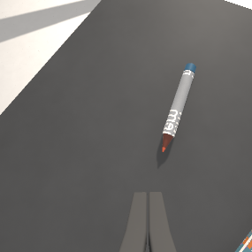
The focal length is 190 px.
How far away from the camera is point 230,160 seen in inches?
7.17

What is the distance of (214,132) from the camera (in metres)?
0.193

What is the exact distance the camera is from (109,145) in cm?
21.0

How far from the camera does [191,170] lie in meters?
0.187

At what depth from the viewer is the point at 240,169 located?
0.178m

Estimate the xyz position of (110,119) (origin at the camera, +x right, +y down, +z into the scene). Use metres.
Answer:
(-0.017, -0.008, 0.219)

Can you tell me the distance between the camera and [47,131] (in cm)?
22.8

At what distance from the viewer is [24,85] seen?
1.334 m

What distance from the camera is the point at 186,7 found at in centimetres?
24.9

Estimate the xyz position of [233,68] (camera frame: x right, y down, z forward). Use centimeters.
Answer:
(13.0, -7.0, 21.0)

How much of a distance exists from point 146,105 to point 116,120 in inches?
1.51

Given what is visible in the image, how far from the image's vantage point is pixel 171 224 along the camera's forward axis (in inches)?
6.96

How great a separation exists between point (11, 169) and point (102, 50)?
0.171 m

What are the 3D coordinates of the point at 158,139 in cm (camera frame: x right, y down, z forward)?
(3.6, 1.4, 20.2)
